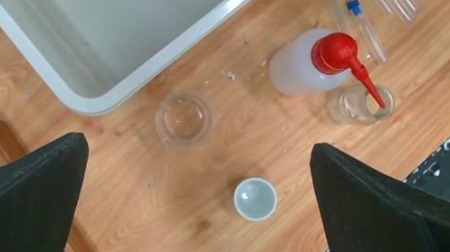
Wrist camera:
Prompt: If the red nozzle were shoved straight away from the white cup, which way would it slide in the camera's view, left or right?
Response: Right.

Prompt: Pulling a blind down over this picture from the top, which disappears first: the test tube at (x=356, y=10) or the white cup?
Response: The test tube.

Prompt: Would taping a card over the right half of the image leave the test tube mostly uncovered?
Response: No.

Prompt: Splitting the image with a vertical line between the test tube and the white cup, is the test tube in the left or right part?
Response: Right.

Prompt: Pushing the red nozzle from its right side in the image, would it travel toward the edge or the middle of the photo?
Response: The middle.

